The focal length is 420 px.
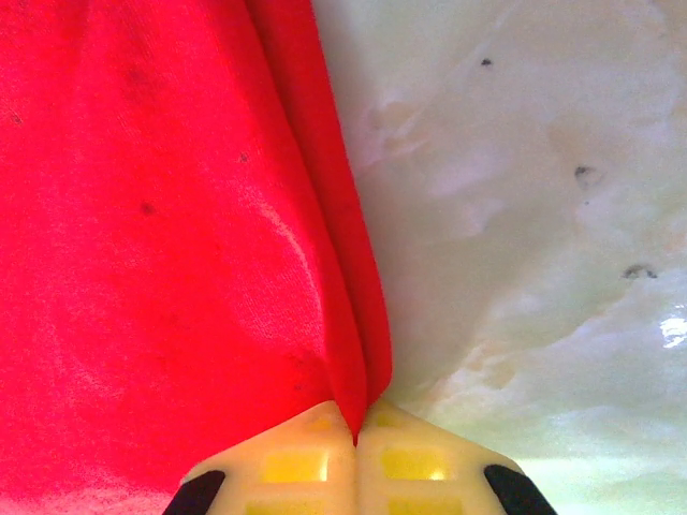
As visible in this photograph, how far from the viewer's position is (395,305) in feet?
0.279

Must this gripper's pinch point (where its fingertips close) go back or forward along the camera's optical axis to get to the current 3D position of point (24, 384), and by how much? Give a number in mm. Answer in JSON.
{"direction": "forward", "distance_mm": 28}

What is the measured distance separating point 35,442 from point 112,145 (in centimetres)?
10.4

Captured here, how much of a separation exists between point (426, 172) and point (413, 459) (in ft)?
0.164

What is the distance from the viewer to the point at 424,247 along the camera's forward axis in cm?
7.9

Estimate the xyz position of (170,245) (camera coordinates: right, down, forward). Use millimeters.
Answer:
(-39, -3, 91)

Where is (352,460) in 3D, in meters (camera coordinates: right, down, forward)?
(0.001, 0.032, 0.066)

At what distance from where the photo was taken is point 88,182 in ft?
0.296

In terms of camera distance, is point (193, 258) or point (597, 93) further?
point (193, 258)

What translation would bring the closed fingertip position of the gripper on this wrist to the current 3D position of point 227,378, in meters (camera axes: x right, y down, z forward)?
(-0.030, -0.008, 0.007)

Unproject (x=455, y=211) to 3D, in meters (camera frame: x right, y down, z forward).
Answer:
(0.019, -0.008, 0.075)

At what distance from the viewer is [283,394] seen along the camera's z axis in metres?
0.096

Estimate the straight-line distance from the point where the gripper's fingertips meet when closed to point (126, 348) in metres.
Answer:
0.059

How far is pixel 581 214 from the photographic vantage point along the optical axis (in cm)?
6.7

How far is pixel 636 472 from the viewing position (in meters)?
0.079

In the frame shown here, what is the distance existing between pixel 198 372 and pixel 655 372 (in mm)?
95

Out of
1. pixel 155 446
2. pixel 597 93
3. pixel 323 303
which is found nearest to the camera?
pixel 597 93

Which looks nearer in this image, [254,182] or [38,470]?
[254,182]

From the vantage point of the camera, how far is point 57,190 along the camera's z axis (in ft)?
0.306

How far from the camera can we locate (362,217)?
7.9 cm

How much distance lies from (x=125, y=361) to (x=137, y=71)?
2.72 inches

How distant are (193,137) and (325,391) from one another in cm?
5.9

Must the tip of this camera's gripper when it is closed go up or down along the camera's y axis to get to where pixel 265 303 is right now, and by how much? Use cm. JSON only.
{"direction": "up", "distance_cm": 2.7}

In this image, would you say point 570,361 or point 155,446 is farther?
point 155,446

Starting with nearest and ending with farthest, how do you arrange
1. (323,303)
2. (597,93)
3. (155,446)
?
(597,93)
(323,303)
(155,446)

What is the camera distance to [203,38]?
0.236ft
